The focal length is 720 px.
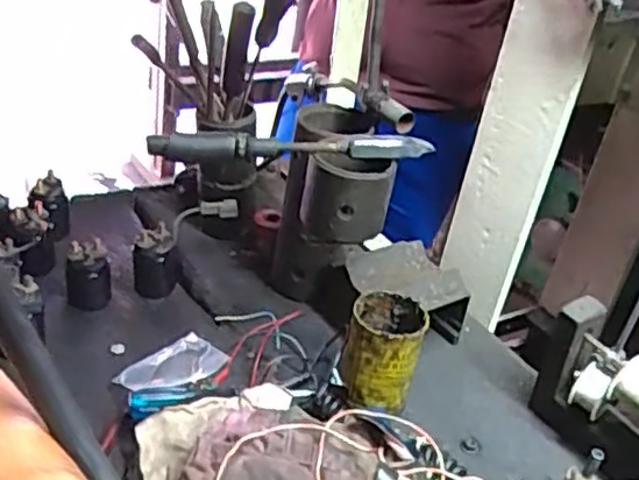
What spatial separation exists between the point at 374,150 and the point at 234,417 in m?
0.30

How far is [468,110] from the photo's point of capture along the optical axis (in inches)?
49.31

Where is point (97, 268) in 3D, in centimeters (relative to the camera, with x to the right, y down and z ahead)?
(-25.9, 3.3, 83.1)

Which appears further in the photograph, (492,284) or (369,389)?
(492,284)

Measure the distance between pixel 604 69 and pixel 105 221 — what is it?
0.76m

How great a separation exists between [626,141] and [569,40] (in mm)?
386

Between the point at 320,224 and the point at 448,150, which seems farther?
the point at 448,150

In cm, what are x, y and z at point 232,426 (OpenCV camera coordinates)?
(-7.6, 16.3, 62.5)

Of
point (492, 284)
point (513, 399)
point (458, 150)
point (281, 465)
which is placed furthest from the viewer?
point (458, 150)

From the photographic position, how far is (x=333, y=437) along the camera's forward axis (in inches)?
24.30

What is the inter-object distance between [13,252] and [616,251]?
3.134ft

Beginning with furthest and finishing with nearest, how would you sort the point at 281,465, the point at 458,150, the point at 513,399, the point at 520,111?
the point at 458,150 → the point at 520,111 → the point at 513,399 → the point at 281,465

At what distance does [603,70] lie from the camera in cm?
106.2

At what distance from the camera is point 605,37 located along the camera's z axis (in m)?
1.01

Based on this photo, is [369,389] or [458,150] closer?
[369,389]

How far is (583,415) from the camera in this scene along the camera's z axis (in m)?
0.74

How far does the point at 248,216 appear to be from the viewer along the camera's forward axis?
3.312 feet

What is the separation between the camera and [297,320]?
0.85 metres

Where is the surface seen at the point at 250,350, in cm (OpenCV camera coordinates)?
(-7.8, 12.5, 81.4)

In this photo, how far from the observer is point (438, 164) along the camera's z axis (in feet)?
4.44

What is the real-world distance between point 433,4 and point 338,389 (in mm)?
714

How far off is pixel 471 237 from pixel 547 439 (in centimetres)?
37.6

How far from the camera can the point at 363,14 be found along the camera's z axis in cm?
92.4
